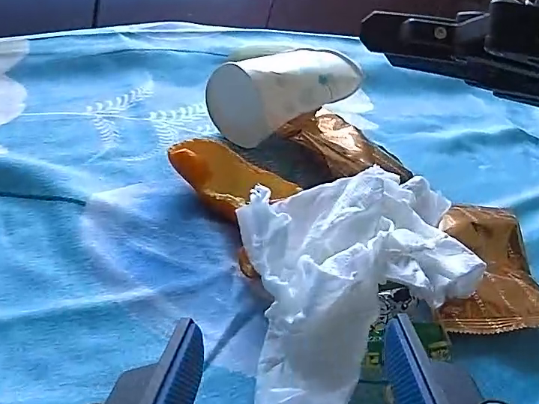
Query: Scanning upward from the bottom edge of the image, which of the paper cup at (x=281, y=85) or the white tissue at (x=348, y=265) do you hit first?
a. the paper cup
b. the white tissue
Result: b. the white tissue
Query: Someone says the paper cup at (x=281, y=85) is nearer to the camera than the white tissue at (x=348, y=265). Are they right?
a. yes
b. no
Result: b. no
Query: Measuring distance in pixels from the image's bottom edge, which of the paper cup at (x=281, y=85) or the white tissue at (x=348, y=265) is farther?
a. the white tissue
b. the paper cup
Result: b. the paper cup
